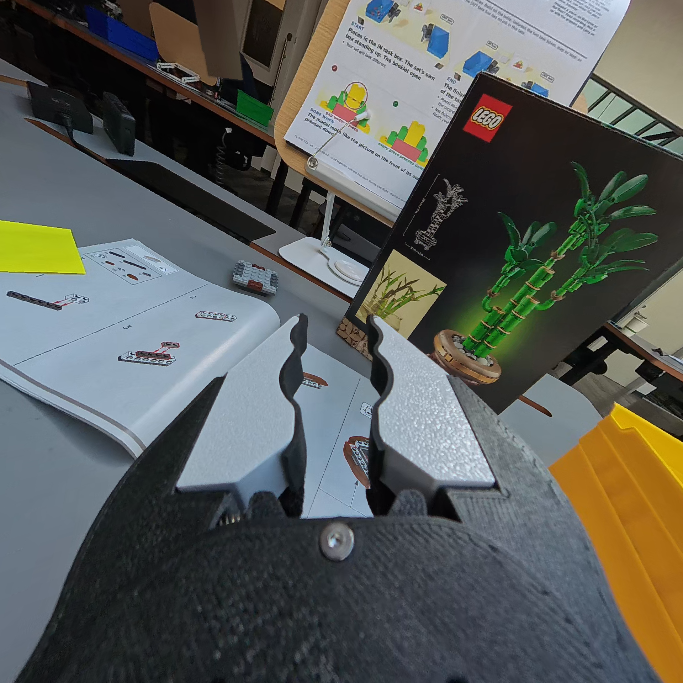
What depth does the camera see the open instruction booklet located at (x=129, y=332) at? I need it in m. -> 0.218 metres
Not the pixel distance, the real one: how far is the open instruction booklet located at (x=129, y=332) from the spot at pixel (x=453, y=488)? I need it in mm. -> 245 millimetres
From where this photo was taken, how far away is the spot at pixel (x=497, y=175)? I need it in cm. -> 22.8 centimetres
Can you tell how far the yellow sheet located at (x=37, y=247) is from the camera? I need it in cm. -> 24.4 centimetres
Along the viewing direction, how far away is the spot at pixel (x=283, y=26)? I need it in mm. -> 3572 millimetres
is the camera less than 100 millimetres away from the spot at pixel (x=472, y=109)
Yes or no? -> No
